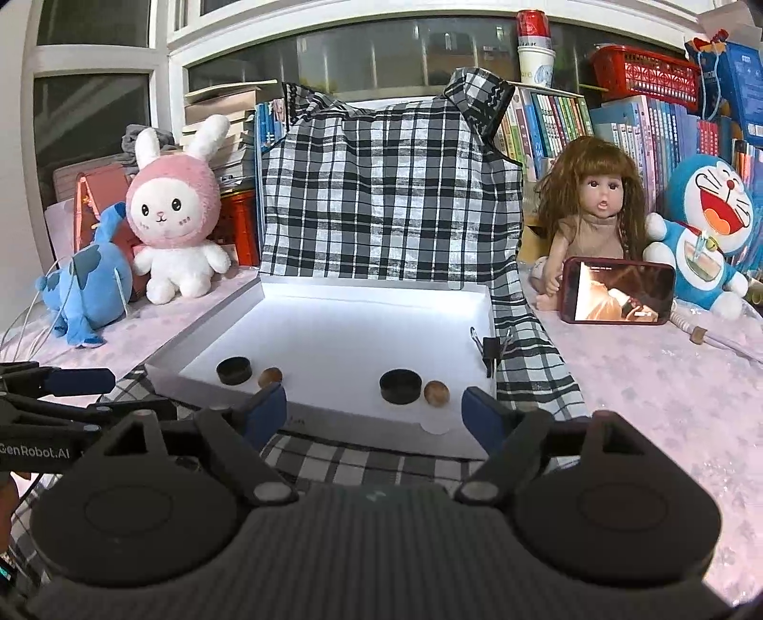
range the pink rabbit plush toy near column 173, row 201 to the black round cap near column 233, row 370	12.1in
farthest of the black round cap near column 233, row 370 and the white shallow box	the white shallow box
